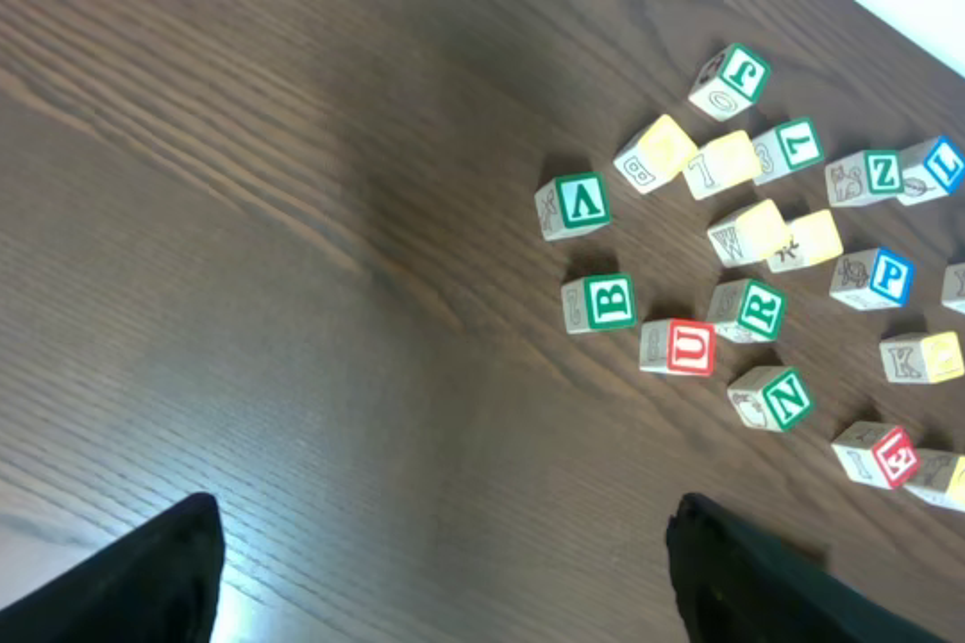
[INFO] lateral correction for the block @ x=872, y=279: right
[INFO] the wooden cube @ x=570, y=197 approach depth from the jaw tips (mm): 254
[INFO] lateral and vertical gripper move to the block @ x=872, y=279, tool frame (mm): right by 275 and down by 65
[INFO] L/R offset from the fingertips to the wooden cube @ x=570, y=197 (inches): right by 2.9
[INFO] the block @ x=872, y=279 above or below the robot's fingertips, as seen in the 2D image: above
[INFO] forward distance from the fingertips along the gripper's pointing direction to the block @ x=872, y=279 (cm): 27.2
